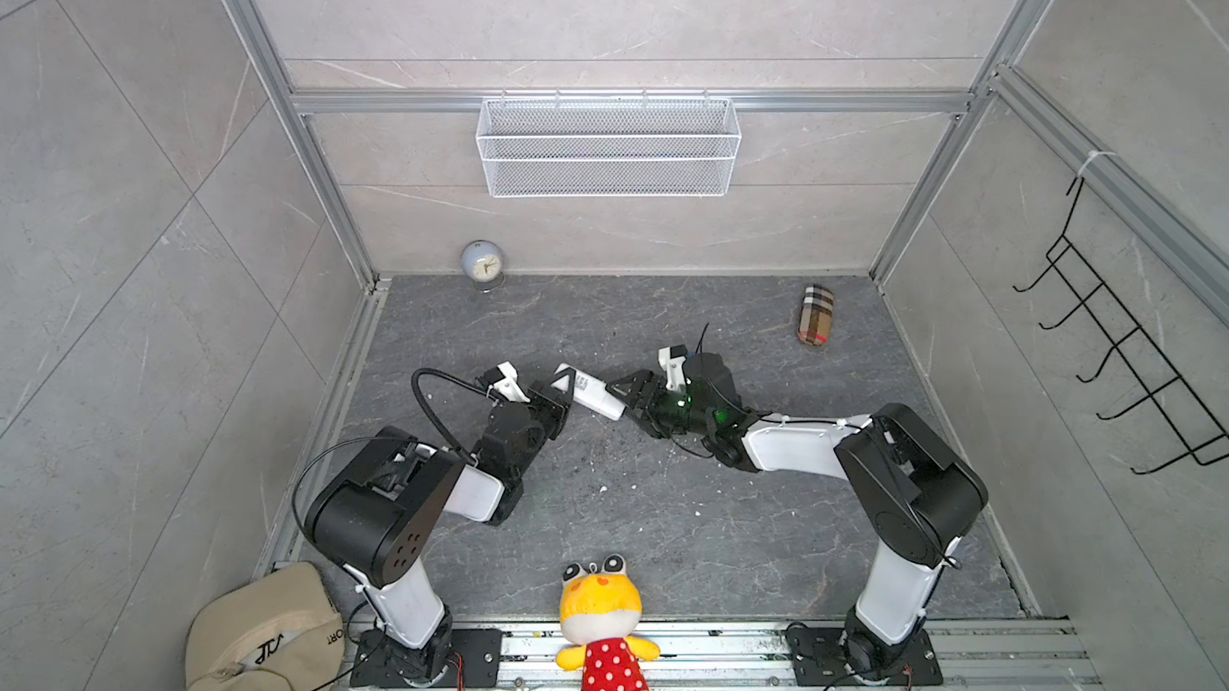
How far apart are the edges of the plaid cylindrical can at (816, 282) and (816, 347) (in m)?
0.162
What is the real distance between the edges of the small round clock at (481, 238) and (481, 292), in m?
0.122
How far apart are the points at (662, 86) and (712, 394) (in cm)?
54.5
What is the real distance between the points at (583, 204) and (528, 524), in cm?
63.7
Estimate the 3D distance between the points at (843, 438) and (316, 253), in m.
0.969
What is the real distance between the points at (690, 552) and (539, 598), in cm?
24.3
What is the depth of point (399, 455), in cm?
55.7
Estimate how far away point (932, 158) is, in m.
1.037
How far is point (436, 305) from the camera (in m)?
1.172
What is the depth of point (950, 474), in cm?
51.4
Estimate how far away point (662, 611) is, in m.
0.794
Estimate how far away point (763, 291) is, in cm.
120.4
